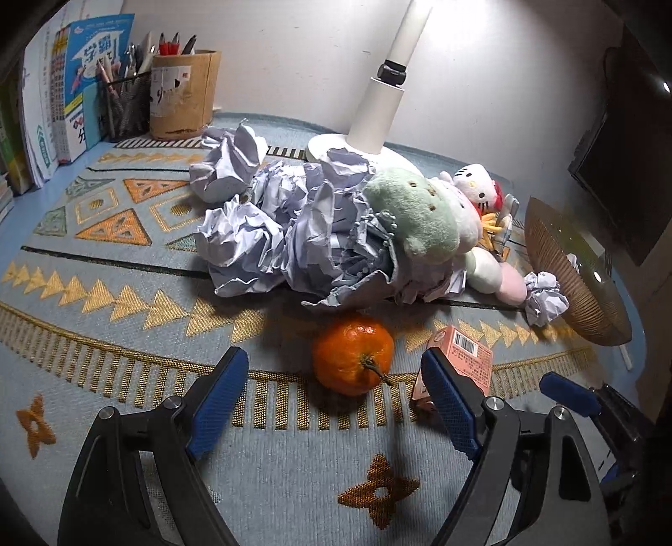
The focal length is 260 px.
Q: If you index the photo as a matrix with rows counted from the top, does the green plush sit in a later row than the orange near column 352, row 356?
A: no
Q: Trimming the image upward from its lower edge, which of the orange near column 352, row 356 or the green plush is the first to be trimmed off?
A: the orange
